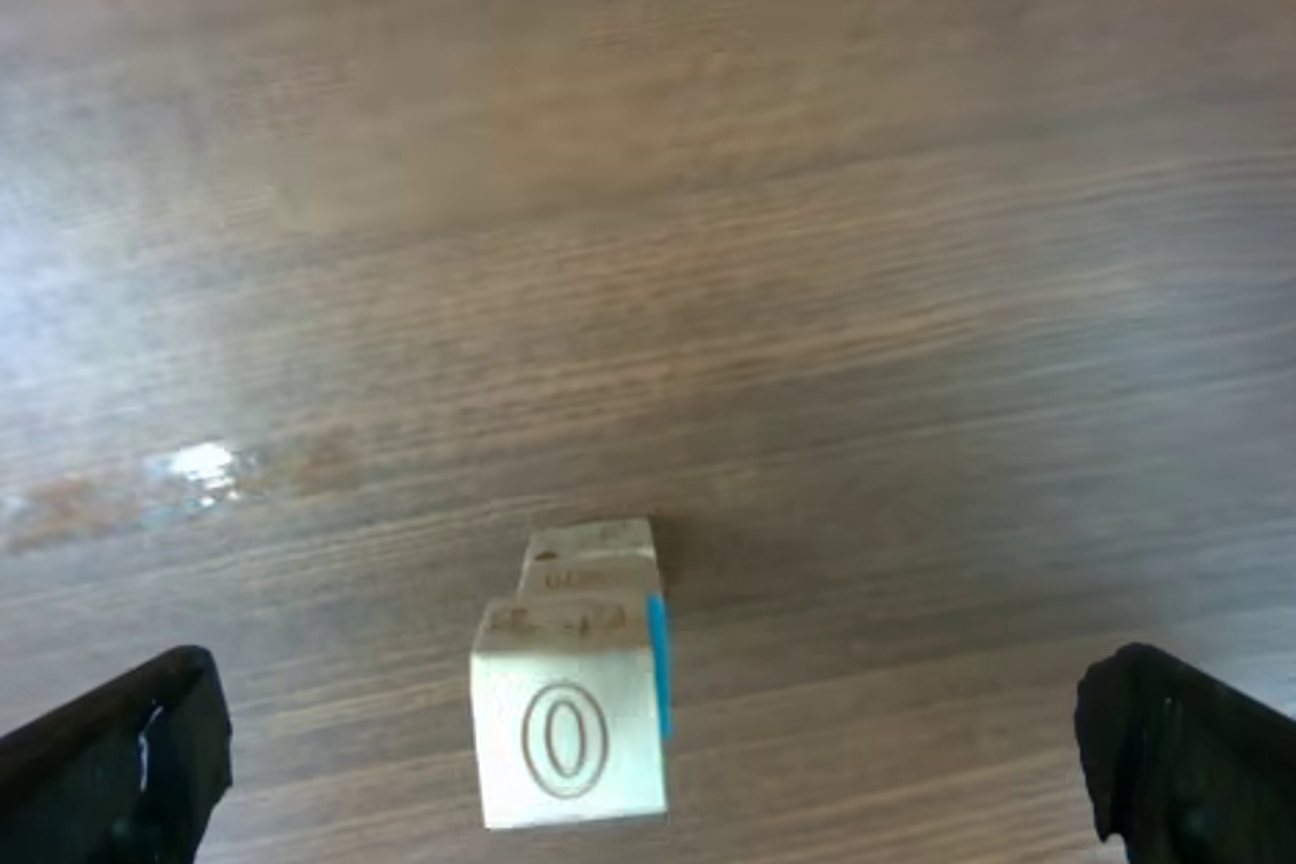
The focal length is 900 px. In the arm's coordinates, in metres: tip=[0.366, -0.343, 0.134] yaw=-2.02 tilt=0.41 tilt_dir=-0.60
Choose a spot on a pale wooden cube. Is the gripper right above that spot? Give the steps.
Pale wooden cube: pixel (566, 702)
Going straight down, the gripper lands at: (629, 478)
Gap right in the picture ≈ -0.013 m
Gap up in the picture ≈ -0.022 m
Picture right, in the arm's axes = (cos(yaw), sin(yaw)) = (cos(-2.02), sin(-2.02)) = (-0.434, -0.901)
Picture up, in the arm's axes = (-sin(yaw), cos(yaw)) = (0.901, -0.434)
Move = gap right × picture right + gap up × picture up = -0.013 × (-0.434, -0.901) + (-0.022) × (0.901, -0.434) = (-0.014, 0.021) m
Target = tip + move = (0.366, -0.343) + (-0.014, 0.021) = (0.352, -0.322) m
Length of the move = √((-0.014)² + 0.021²) = 0.025 m
Lined up (within 0.02 m)? 0.025 ≥ 0.02, so no
